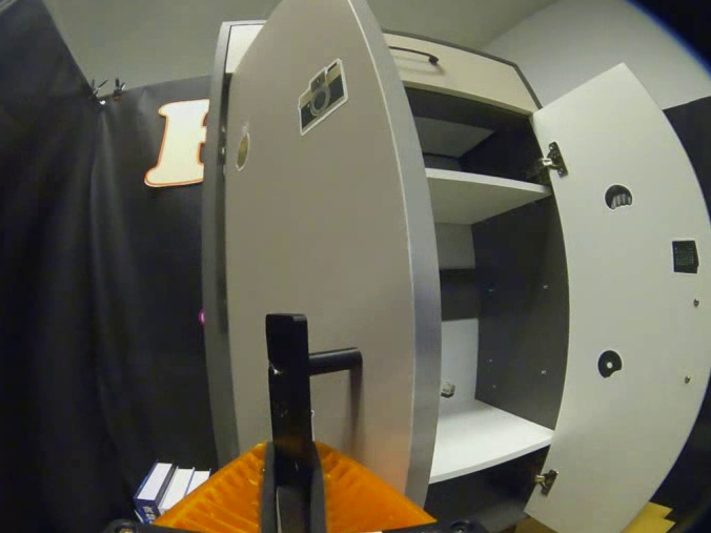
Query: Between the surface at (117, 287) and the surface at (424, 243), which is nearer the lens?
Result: surface at (424, 243)
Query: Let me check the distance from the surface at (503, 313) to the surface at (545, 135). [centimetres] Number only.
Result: 20.3
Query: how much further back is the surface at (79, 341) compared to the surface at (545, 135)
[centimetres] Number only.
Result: 4.1
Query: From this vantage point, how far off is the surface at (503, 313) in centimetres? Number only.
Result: 32.6
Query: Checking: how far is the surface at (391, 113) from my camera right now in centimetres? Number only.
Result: 11.7
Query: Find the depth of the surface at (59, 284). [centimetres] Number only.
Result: 27.5
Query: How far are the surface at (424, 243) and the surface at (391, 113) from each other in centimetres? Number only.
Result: 5.8
